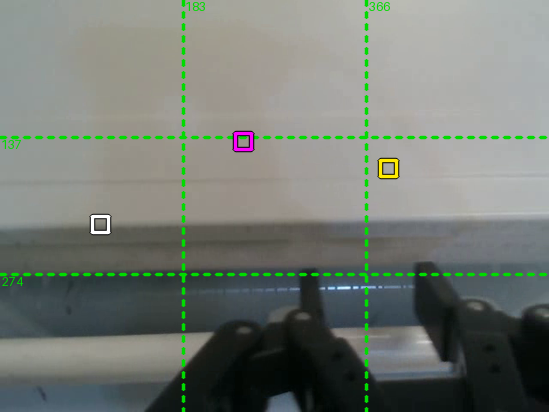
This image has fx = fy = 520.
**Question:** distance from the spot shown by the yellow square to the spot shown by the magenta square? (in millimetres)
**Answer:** 63mm

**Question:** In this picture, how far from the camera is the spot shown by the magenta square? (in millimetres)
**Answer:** 222mm

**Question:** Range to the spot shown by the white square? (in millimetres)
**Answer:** 204mm

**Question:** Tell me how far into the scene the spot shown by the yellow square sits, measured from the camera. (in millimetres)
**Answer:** 219mm

